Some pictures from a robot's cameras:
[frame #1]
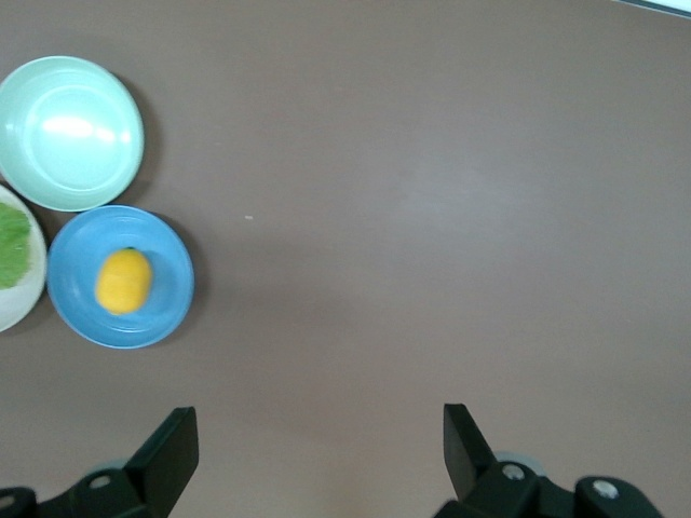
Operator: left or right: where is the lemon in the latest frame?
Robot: left
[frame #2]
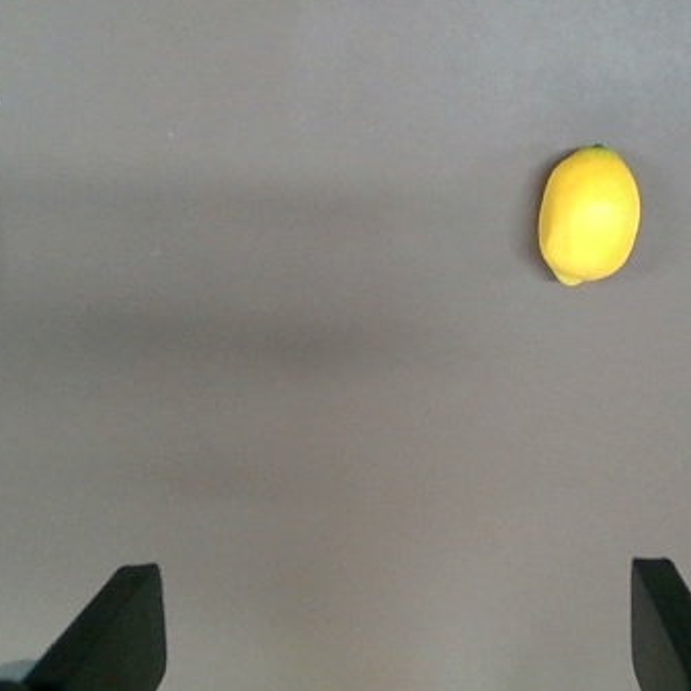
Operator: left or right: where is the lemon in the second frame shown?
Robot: right
